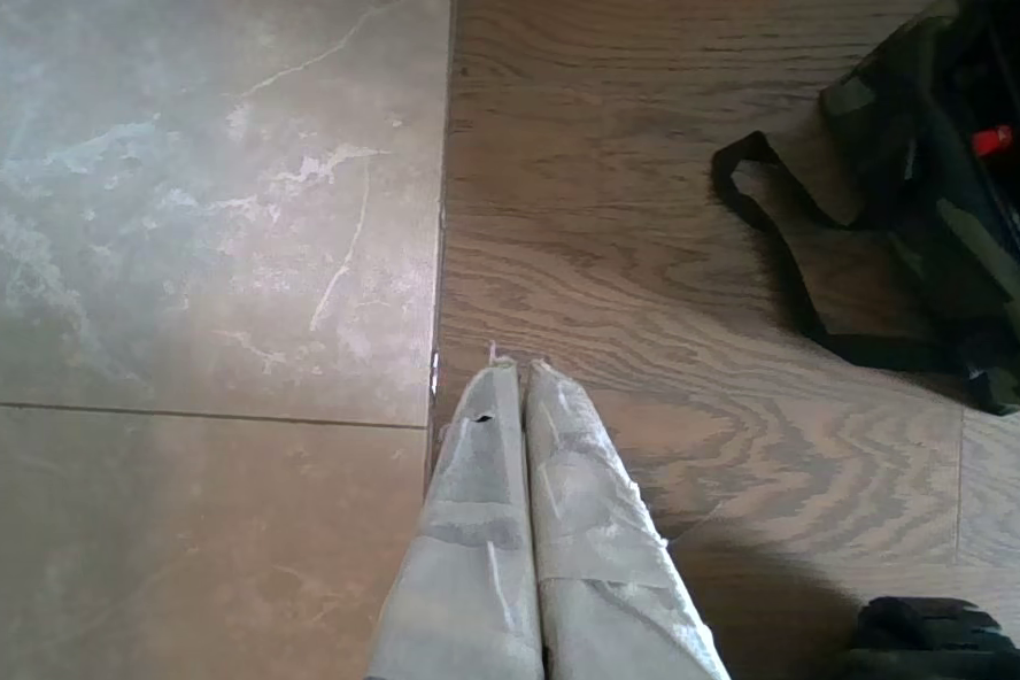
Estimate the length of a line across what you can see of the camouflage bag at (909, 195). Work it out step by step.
Real size ≈ 28.5 cm
Endpoints: (851, 71), (1010, 410)
Apparent size = √((1010 - 851)² + (410 - 71)²) = 374 px
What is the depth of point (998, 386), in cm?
55.3
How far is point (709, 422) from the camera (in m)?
0.61
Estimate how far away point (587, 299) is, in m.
0.61
